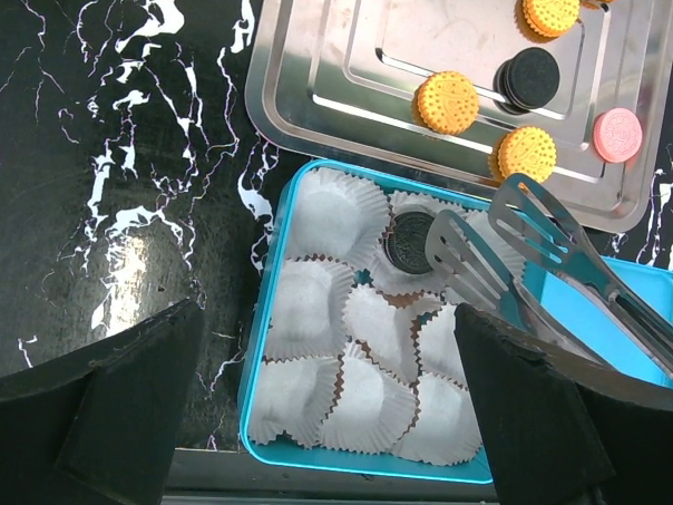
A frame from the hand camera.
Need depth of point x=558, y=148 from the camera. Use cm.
36.3
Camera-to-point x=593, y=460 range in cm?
7.3
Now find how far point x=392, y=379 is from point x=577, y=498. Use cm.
22.3
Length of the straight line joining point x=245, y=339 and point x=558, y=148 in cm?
29.6
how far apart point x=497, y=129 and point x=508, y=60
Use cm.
5.7
